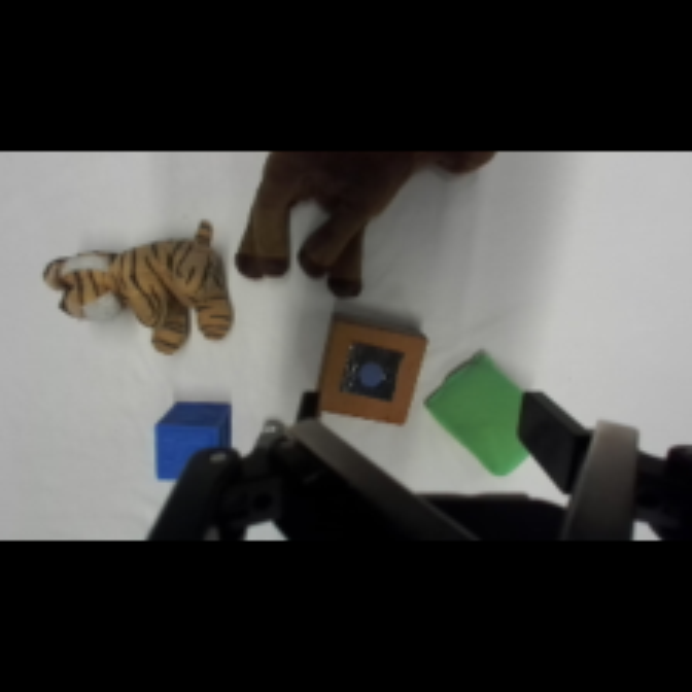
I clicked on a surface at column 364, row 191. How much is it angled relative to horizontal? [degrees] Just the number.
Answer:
25
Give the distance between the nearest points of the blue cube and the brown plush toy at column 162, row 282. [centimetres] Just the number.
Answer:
5.6
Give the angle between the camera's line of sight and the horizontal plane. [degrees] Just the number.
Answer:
77
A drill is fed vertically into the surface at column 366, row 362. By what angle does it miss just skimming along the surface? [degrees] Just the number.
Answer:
89
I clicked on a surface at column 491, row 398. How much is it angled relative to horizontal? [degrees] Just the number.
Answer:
36
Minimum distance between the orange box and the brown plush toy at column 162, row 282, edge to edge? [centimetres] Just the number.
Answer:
8.7
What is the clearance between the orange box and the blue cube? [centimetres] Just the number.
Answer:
8.9
